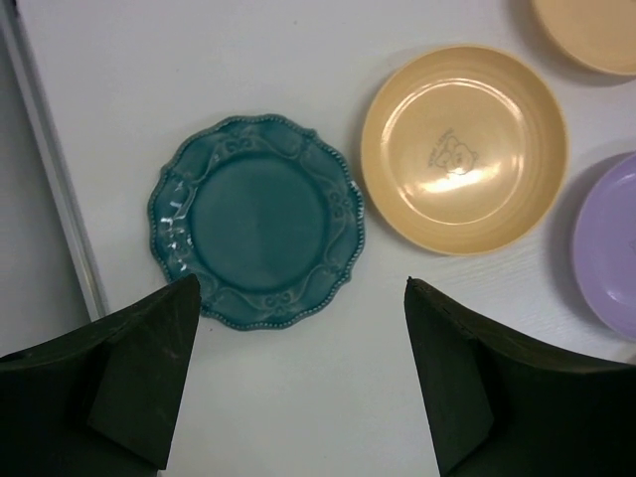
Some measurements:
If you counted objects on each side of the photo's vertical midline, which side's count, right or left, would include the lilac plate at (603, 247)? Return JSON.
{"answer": "right"}
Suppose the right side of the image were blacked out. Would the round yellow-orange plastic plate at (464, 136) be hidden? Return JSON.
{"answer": "yes"}
